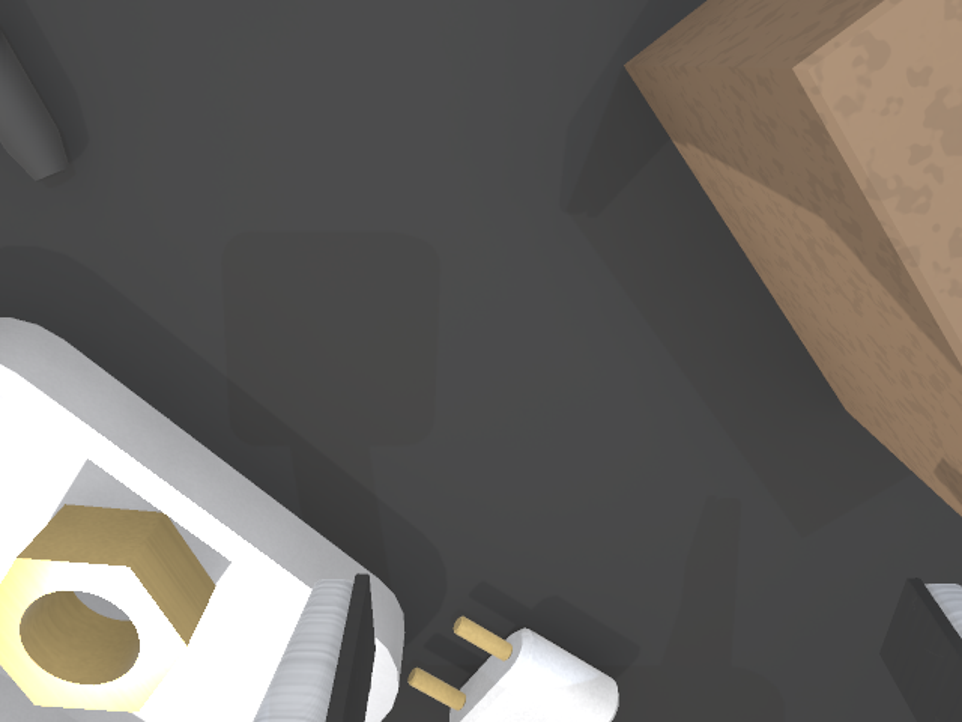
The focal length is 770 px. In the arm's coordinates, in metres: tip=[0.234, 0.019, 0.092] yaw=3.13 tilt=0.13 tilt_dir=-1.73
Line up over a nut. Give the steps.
Nut: pixel (84, 640)
Where the gripper would land: (574, 418)
Gap right in the picture ≈ -0.111 m
Gap up in the picture ≈ -0.049 m
Picture right, in the arm's axes = (cos(yaw), sin(yaw)) = (cos(3.13), sin(3.13)) = (-1.000, 0.012)
Picture up, in the arm's axes = (-sin(yaw), cos(yaw)) = (-0.012, -1.000)
Move = gap right · picture right + gap up · picture up = -0.111 · (-1.000, 0.012) + (-0.049) · (-0.012, -1.000) = (0.112, 0.048) m
New position = tip + move = (0.234, 0.019) + (0.112, 0.048) = (0.346, 0.067) m
Distance to move = √(0.112² + 0.048²) = 0.122 m
Already lined up (within 0.02 m)? 0.122 ≥ 0.02, so no
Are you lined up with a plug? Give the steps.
Plug: pixel (523, 682)
Where the gripper would land: (574, 418)
Gap right in the picture ≈ -0.010 m
Gap up in the picture ≈ -0.061 m
Picture right, in the arm's axes = (cos(yaw), sin(yaw)) = (cos(3.13), sin(3.13)) = (-1.000, 0.012)
Picture up, in the arm's axes = (-sin(yaw), cos(yaw)) = (-0.012, -1.000)
Move = gap right · picture right + gap up · picture up = -0.010 · (-1.000, 0.012) + (-0.061) · (-0.012, -1.000) = (0.011, 0.061) m
New position = tip + move = (0.234, 0.019) + (0.011, 0.061) = (0.245, 0.080) m
Distance to move = √(0.011² + 0.061²) = 0.062 m
Lined up (within 0.02 m)? 0.062 ≥ 0.02, so no
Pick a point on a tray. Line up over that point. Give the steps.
Tray: pixel (193, 497)
Where the gripper would land: (574, 418)
Gap right in the picture ≈ -0.079 m
Gap up in the picture ≈ -0.009 m
Picture right, in the arm's axes = (cos(yaw), sin(yaw)) = (cos(3.13), sin(3.13)) = (-1.000, 0.012)
Picture up, in the arm's axes = (-sin(yaw), cos(yaw)) = (-0.012, -1.000)
Move = gap right · picture right + gap up · picture up = -0.079 · (-1.000, 0.012) + (-0.009) · (-0.012, -1.000) = (0.079, 0.008) m
New position = tip + move = (0.234, 0.019) + (0.079, 0.008) = (0.313, 0.027) m
Distance to move = √(0.079² + 0.008²) = 0.079 m
Already lined up (within 0.02 m)? 0.079 ≥ 0.02, so no
